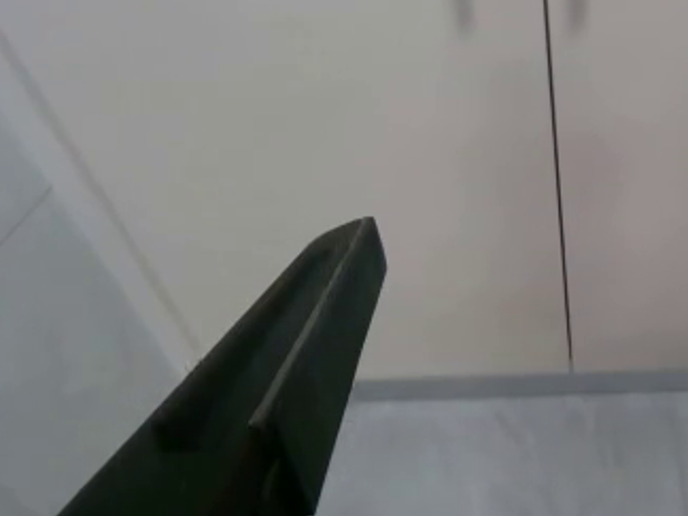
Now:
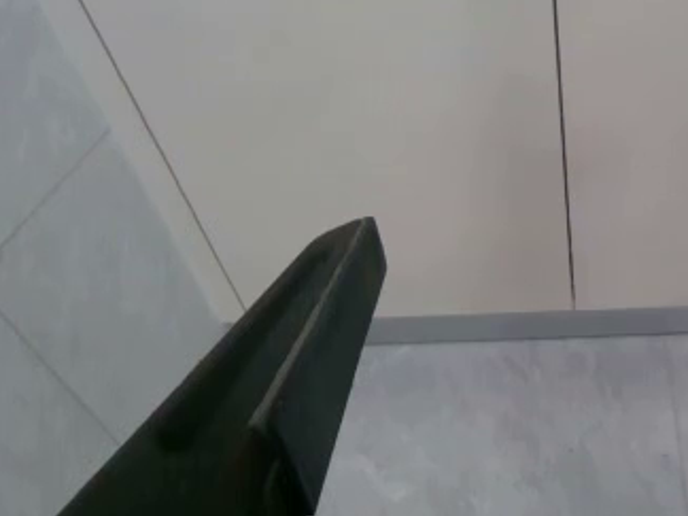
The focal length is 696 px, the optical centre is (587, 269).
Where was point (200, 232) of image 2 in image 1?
[160, 294]
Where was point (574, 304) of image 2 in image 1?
[571, 365]
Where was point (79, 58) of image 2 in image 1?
[12, 112]
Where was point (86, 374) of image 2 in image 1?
[19, 468]
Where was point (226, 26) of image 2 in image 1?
[177, 78]
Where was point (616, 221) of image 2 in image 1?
[619, 283]
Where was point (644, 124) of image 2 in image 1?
[650, 182]
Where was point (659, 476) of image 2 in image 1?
out of view
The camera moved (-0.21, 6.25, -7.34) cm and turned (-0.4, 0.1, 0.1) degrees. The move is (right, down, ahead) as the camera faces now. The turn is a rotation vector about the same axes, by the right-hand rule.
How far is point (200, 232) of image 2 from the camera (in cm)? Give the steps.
Same point in image 1: (160, 294)
Lens distortion: small
Corrected for the turn = (160, 294) rotated by (0.4, -0.1, -0.1) degrees = (158, 290)
Parallax in y = 290 − 232 = 58 px
Pixels from centre = 290 − 269 = 21 px
Depth = (focal length × move down − pixels from centre × move ahead) / parallax = (696 × 6.25 − 21 × (-7.34)) / 58 = (4350 − (-154.14)) / 58 = 4504.14 / 58 = 77.7 cm
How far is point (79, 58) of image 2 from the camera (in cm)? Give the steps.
Same point in image 1: (12, 112)
Lens distortion: small
Corrected for the turn = (12, 112) rotated by (0.4, -0.1, -0.1) degrees = (9, 108)
Parallax in x = 9 − 79 = -70 px
Pixels from centre = 9 − 587 = -578 px
Depth = (focal length × move right − pixels from centre × move ahead) / parallax = (696 × (-0.21) − (-578) × (-7.34)) / (-70) = (-146.16 − 4242.52) / (-70) = -4388.68 / (-70) = 62.7 cm
